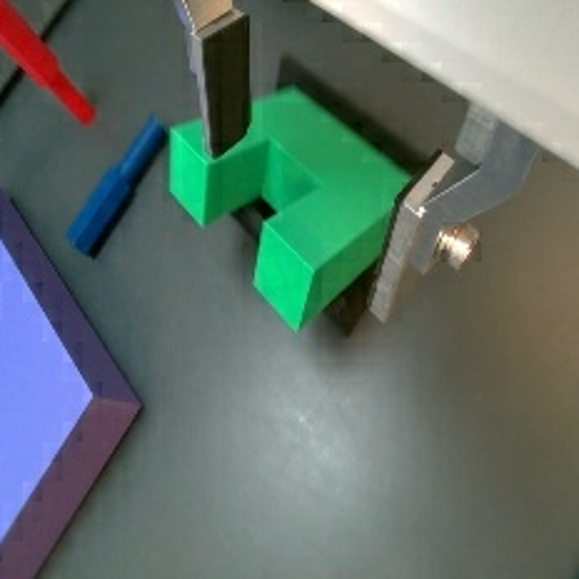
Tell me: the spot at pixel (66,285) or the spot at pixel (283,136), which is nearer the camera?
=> The spot at pixel (283,136)
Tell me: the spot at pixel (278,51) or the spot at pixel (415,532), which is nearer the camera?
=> The spot at pixel (415,532)
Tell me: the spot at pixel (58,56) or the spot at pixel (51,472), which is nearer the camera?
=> The spot at pixel (51,472)
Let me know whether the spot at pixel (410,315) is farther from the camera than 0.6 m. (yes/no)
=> No
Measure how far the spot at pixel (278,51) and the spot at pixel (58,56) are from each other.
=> 0.239 m
